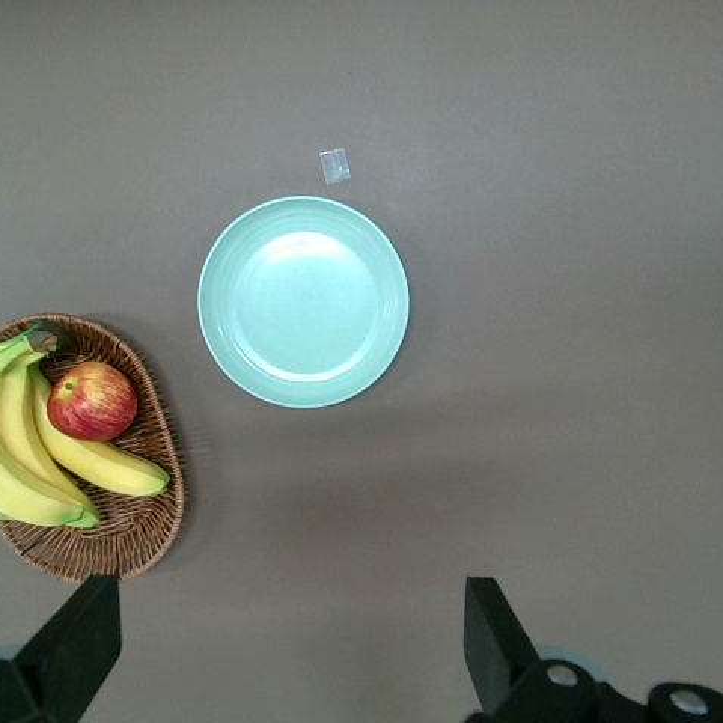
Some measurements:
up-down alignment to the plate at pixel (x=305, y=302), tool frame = 9.0 cm up
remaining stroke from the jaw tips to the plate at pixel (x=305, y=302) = 40.7 cm
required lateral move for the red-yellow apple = left
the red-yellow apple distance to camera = 51.7 cm
